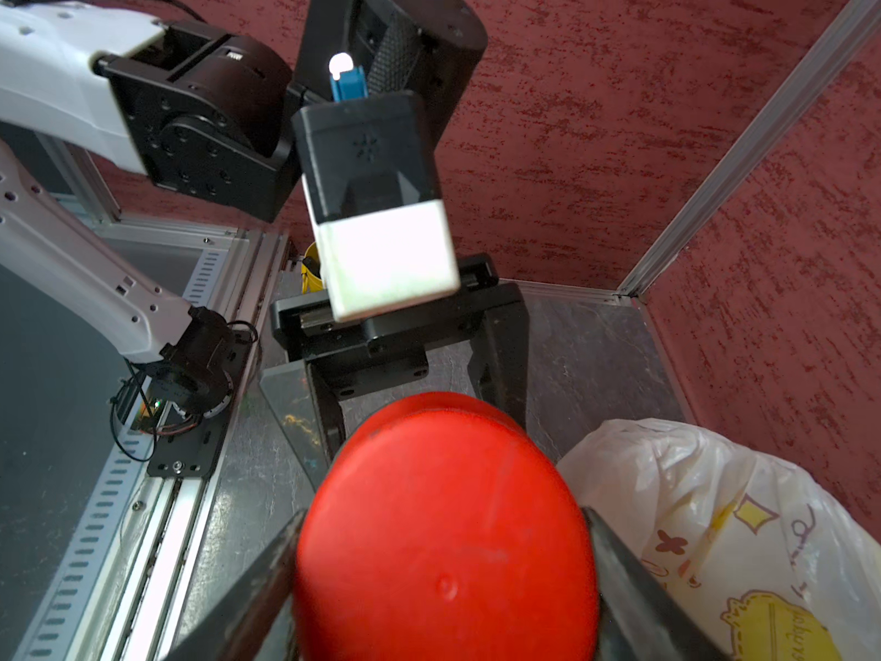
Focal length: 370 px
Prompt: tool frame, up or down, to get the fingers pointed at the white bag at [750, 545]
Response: The gripper should go down.

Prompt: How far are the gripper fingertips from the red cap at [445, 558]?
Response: Around 0.9 inches to the red cap at [445, 558].

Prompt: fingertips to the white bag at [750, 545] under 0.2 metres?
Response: no

